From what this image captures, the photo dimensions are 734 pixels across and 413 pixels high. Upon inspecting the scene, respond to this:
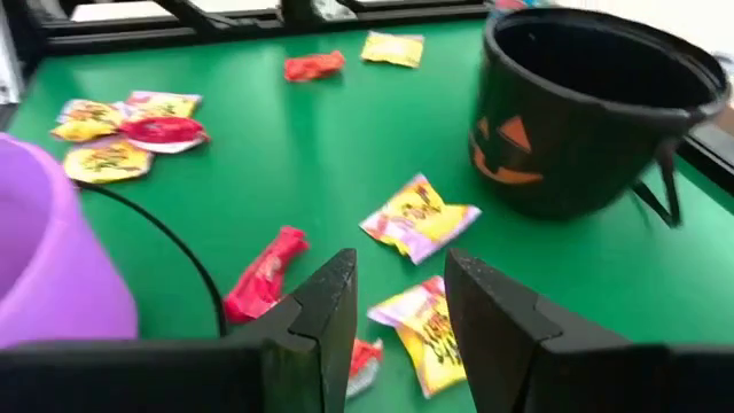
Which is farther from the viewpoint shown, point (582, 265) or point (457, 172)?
point (457, 172)

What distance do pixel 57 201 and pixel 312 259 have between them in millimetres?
177

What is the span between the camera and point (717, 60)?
0.940 feet

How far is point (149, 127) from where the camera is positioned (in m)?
0.377

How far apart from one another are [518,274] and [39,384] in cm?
31.4

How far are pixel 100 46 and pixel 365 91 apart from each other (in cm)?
37.7

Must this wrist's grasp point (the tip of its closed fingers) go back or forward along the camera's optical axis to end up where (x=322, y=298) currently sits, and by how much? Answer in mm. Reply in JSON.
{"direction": "back", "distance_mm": 36}

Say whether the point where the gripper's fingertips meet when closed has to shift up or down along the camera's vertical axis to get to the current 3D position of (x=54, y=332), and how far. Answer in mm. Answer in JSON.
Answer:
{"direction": "down", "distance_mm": 34}

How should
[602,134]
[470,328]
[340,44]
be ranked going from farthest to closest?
[340,44], [602,134], [470,328]

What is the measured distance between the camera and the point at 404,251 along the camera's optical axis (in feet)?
0.997

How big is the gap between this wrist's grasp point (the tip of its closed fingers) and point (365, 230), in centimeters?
21.9

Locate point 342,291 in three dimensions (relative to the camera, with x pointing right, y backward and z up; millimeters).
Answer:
(-5, -76, -18)

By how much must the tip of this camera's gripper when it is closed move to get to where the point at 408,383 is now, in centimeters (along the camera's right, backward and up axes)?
(1.7, -13.5, -9.9)

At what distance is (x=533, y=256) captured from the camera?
0.318 metres

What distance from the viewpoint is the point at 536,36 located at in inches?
13.95

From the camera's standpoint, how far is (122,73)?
0.485 metres

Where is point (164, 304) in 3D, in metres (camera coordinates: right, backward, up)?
(-0.149, -0.274, -0.073)

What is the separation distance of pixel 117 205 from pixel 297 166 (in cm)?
16.6

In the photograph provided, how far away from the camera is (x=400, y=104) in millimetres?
464

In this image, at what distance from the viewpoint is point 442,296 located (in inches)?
10.91

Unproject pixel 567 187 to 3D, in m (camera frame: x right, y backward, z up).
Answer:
(0.159, -0.295, 0.014)

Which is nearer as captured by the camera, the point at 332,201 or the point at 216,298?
the point at 216,298

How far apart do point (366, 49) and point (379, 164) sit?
0.804 feet

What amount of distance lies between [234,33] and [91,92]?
0.683 feet

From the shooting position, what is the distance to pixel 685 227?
348mm

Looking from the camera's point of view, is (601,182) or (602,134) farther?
(601,182)

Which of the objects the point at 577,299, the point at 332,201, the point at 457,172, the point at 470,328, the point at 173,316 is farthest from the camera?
the point at 457,172
